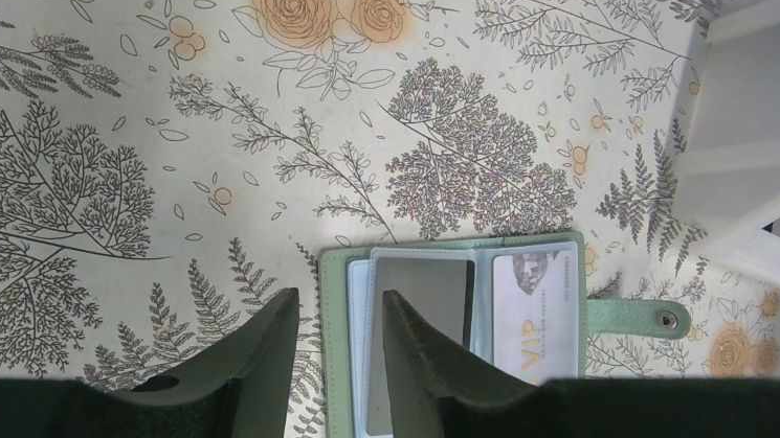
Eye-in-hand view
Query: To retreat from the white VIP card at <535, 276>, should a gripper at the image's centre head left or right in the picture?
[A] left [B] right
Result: A
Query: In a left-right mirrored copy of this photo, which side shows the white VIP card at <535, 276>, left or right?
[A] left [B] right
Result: A
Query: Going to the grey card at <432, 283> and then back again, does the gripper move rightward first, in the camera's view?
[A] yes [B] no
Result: A
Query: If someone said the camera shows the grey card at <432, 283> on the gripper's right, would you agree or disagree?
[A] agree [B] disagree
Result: A
